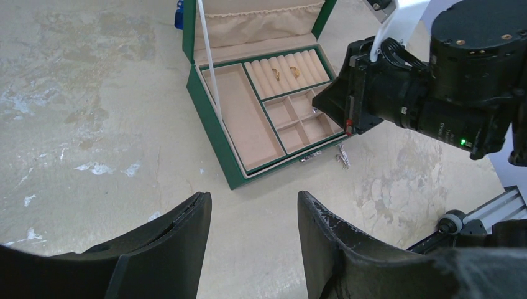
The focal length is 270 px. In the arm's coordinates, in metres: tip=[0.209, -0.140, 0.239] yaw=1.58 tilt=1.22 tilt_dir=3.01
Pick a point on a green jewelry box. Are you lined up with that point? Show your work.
Green jewelry box: at (266, 128)
Where the gripper would land if it went straight down: (195, 228)
Gap right in the picture: about 0.077 m
Gap up in the picture: about 0.134 m
Picture right, in the arm's axes = (cos(yaw), sin(yaw)) = (cos(1.58), sin(1.58)) = (-0.009, 1.000)
Picture up, in the arm's axes = (-sin(yaw), cos(yaw)) = (-1.000, -0.009)
Move = gap right * picture right + gap up * picture up = 0.077 * (-0.009, 1.000) + 0.134 * (-1.000, -0.009) = (-0.135, 0.076) m
Goal = tip + move = (0.209, -0.140) + (-0.135, 0.076) = (0.074, -0.064) m
Length of the move = sqrt((-0.135)^2 + 0.076^2) = 0.155 m
Lined up (within 0.02 m)? 0.155 >= 0.02, so no
